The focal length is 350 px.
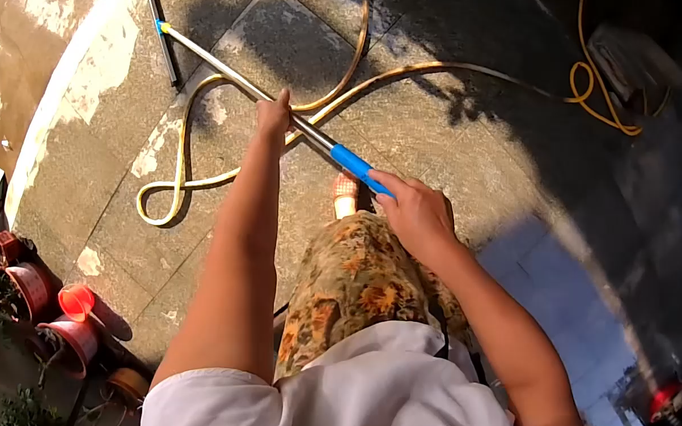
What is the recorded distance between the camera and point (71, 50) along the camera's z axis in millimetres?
1169

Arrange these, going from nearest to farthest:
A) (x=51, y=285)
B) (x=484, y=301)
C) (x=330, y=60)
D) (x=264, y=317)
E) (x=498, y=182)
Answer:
1. (x=264, y=317)
2. (x=484, y=301)
3. (x=330, y=60)
4. (x=498, y=182)
5. (x=51, y=285)

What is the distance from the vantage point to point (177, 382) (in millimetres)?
210

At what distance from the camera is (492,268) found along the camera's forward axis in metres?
1.448

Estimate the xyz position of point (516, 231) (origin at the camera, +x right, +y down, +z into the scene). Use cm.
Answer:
(75.8, 10.3, 137.5)

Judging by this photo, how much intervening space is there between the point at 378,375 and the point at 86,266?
1812 mm

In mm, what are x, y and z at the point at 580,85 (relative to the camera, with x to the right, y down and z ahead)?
(1008, -472, 1117)

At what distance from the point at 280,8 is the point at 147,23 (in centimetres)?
58.2

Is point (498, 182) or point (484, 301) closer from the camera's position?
point (484, 301)

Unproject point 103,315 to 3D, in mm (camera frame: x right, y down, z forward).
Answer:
(-1325, 651, 1596)

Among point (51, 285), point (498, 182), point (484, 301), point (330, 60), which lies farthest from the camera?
point (51, 285)

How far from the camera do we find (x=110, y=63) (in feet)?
3.812

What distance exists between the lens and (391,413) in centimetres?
28.1

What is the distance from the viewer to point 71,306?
1.407m

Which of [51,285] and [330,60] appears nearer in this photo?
[330,60]

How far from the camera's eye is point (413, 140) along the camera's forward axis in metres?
1.250

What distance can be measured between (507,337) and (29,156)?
2.188 m

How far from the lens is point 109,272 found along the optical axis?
1.509 metres

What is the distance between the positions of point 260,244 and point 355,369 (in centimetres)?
18.5

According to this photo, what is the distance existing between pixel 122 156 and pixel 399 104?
1191 millimetres

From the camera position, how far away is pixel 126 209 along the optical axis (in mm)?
1383

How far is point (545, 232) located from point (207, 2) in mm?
1719
